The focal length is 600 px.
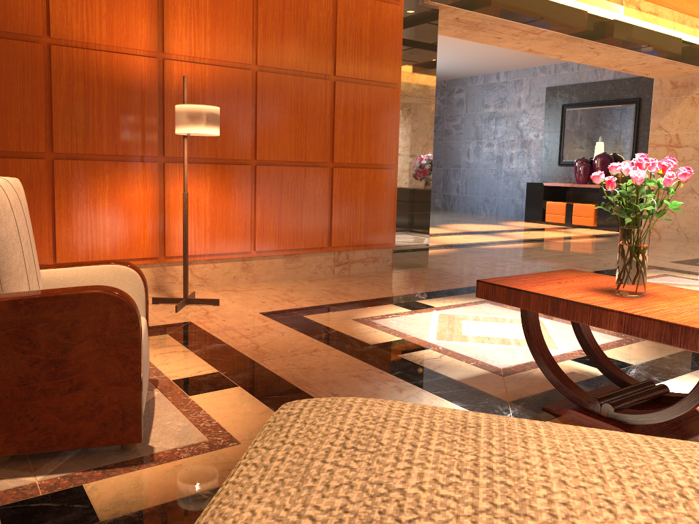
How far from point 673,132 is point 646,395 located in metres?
9.04

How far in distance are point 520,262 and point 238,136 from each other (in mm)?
3753

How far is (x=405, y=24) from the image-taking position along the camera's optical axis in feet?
19.9

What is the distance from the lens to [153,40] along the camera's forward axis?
15.2 feet

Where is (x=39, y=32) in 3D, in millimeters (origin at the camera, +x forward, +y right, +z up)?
(4196, -2152, 1425)

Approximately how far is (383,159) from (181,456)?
428cm

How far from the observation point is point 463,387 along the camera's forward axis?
2923mm

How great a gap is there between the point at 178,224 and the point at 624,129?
10066 mm

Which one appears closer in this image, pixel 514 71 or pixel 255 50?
pixel 255 50

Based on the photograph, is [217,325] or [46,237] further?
[46,237]

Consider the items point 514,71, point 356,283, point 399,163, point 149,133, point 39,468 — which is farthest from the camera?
point 514,71

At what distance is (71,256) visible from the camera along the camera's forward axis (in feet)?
14.7

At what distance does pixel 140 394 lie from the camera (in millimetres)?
2124

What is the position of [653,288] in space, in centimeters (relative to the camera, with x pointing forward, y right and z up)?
(273, 137, -23)

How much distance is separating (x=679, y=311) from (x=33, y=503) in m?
2.30

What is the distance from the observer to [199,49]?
15.9ft

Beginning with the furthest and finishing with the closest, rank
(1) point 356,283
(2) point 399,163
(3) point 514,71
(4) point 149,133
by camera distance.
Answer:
(3) point 514,71, (2) point 399,163, (1) point 356,283, (4) point 149,133

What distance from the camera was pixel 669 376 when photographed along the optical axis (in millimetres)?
3166

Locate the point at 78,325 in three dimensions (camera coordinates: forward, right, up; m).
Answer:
(2.04, -0.92, -0.30)

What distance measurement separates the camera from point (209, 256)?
16.8 feet

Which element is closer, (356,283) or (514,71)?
(356,283)

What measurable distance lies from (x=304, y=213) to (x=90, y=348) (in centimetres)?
360

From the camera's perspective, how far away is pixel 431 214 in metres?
14.7
